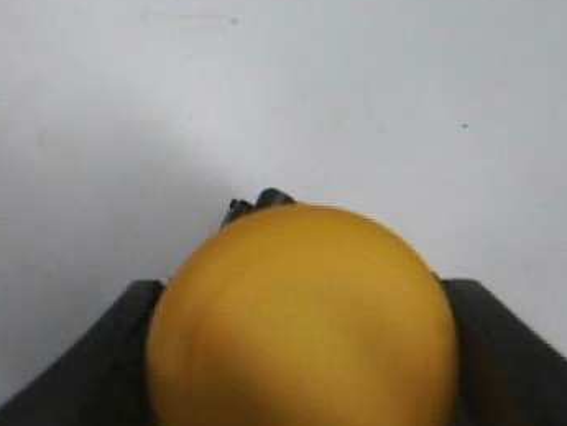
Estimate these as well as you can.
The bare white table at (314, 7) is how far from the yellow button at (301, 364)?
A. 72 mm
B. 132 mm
B
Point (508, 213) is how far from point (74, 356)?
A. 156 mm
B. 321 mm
A
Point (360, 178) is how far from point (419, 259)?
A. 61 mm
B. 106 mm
B
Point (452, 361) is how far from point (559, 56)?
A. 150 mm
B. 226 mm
A
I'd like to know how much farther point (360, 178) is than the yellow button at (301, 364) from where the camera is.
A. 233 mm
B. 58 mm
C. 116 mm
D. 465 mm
C
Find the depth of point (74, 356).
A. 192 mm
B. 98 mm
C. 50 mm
B
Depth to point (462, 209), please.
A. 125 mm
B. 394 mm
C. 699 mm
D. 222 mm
D
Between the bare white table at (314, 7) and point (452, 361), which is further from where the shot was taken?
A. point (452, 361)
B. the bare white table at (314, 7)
B
